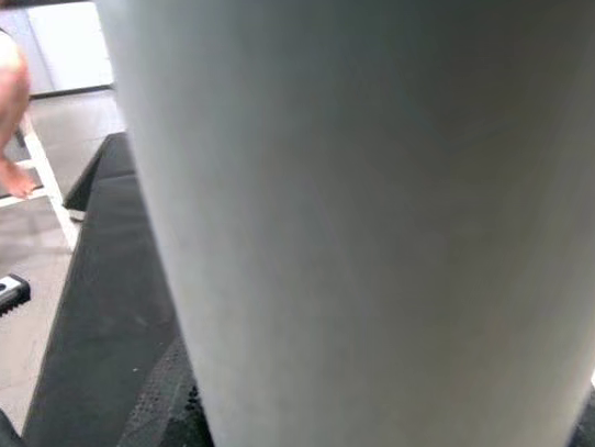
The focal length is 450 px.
In the real scene, the leg at (375, 230) and the spot at (278, 406) are separated by 30 mm, point to point.
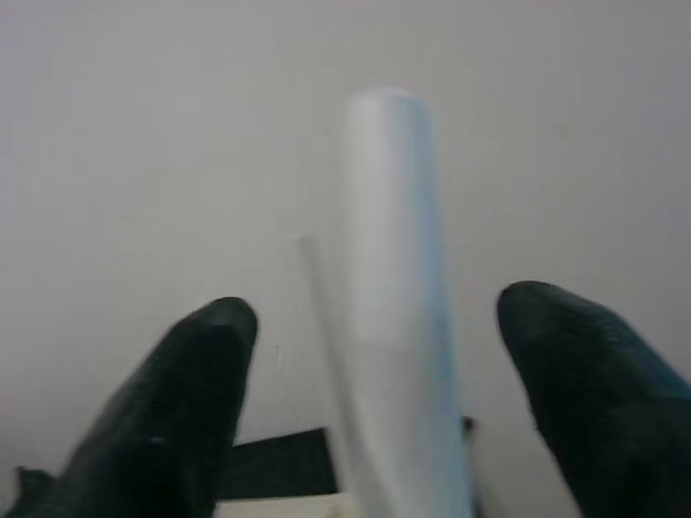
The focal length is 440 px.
In the real scene, the spot at (218, 312) and the spot at (246, 349) are separated by 10 mm, point to point.
